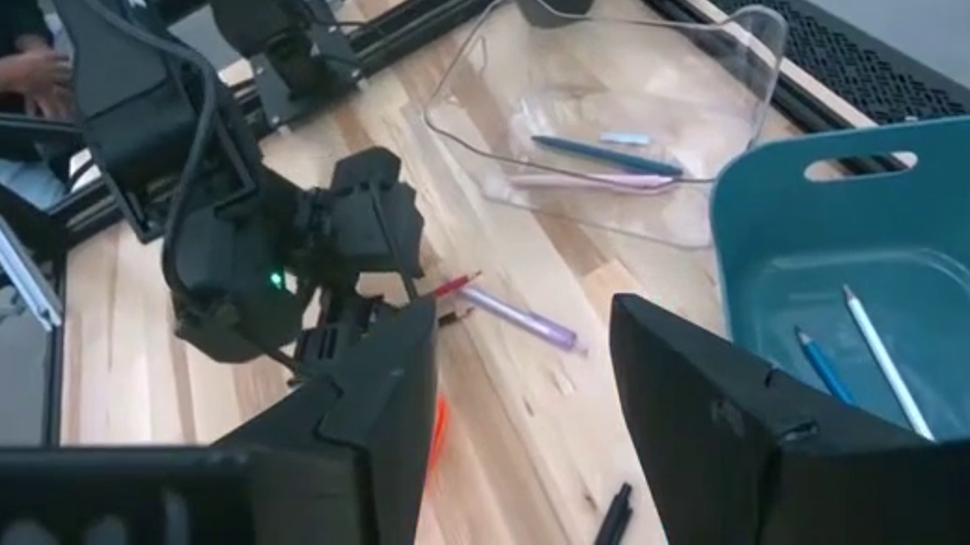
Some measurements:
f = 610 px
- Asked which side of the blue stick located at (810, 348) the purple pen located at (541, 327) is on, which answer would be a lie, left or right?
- Right
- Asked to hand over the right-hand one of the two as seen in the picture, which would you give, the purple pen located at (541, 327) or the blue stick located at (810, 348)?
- The blue stick
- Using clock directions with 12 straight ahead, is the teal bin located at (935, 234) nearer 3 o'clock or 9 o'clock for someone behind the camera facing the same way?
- 3 o'clock
